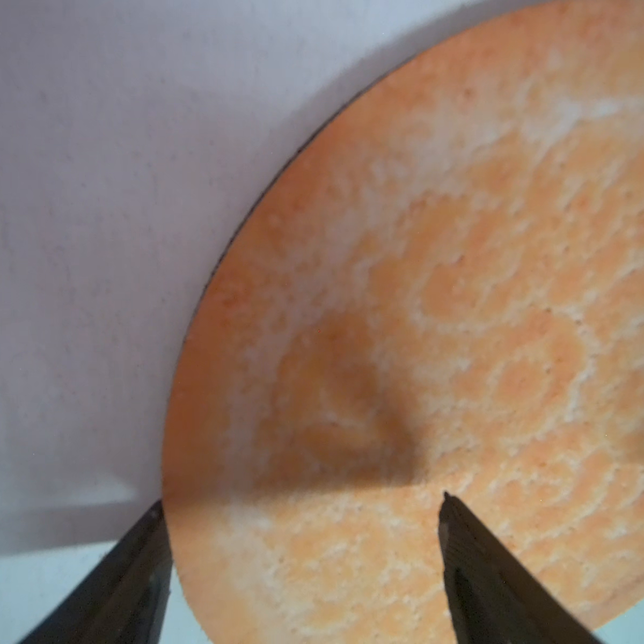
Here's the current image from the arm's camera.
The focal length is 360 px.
Query: Left or right: which way must the jaws travel to line up with the orange coaster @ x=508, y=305?
Result: right
Query: Find the depth of the orange coaster.
Result: 8.7 centimeters
Query: Does the robot need to move its hand up or down, as its camera sees things, to point at the orange coaster?
Result: up
